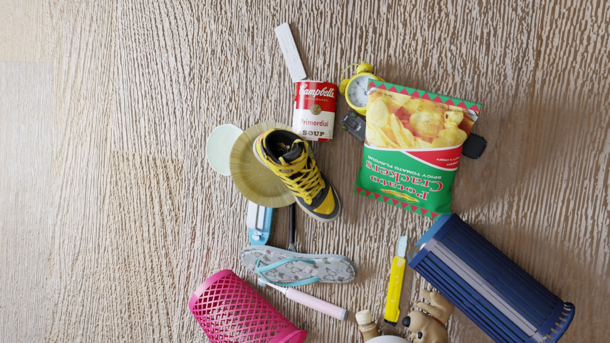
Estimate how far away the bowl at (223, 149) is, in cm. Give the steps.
Opposite edges: (230, 124), (216, 171)
Physical size across the view ≈ 11.4 cm
Size in pixels = √((230 − 216)² + (171 − 124)²) = 49 px
Focal length ≈ 440 px
Depth = focal length × physical size ÷ size in pixels = 440 × 11.4 ÷ 49 = 102.4 cm
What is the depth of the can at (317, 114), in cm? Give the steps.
Opposite edges: (314, 81), (314, 141)
Physical size across the view ≈ 12.3 cm
Size in pixels = 141 − 81 = 60 px
Depth = focal length × physical size ÷ size in pixels = 440 × 12.3 ÷ 60 = 90.2 cm
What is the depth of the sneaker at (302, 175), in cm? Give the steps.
Opposite edges: (262, 133), (338, 217)
Physical size across the view ≈ 22.6 cm
Size in pixels = √((338 − 262)² + (217 − 133)²) = 113 px
Depth = focal length × physical size ÷ size in pixels = 440 × 22.6 ÷ 113 = 88.0 cm
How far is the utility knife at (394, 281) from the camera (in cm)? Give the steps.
Opposite edges: (403, 235), (391, 324)
Physical size across the view ≈ 18.1 cm
Size in pixels = √((403 − 391)² + (324 − 235)²) = 90 px
Depth = focal length × physical size ÷ size in pixels = 440 × 18.1 ÷ 90 = 88.5 cm
